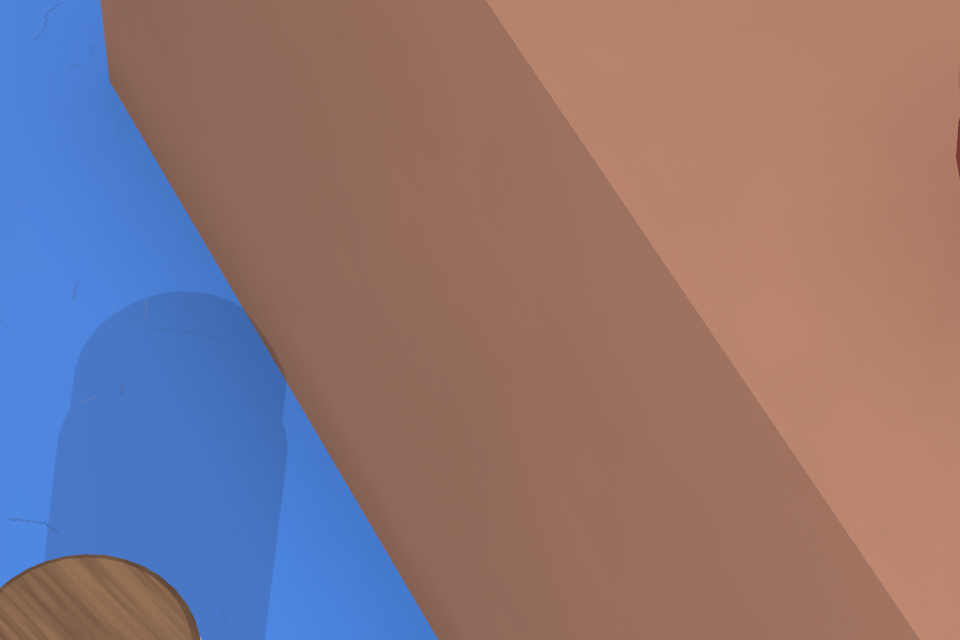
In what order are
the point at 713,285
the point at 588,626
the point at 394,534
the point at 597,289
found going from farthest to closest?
the point at 394,534 → the point at 588,626 → the point at 597,289 → the point at 713,285

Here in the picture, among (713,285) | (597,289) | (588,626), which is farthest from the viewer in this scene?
(588,626)

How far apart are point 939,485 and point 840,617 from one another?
0.03 m

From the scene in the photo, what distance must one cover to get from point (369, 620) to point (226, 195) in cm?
13.0

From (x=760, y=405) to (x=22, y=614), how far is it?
23.0cm

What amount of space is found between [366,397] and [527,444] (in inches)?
5.11

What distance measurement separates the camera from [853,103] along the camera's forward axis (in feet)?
2.13

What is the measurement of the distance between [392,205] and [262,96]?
0.09m

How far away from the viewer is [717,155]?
642 mm

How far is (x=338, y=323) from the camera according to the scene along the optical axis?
879mm

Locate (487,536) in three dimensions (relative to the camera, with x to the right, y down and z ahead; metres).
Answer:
(0.002, 0.055, 0.825)

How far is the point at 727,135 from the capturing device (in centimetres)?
64.5

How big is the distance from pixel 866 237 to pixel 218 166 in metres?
0.34

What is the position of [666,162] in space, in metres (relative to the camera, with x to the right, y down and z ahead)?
(0.037, -0.031, 0.641)

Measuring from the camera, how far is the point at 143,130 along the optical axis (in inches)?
39.64

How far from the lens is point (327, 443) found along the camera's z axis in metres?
0.95

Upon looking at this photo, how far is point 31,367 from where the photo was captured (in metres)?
0.96

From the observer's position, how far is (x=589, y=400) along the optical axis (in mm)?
704

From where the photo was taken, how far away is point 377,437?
889 millimetres

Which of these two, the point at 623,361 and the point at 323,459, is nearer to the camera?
the point at 623,361

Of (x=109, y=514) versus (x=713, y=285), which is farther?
(x=109, y=514)

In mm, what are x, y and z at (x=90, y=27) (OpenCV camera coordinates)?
(-125, -94, 1036)
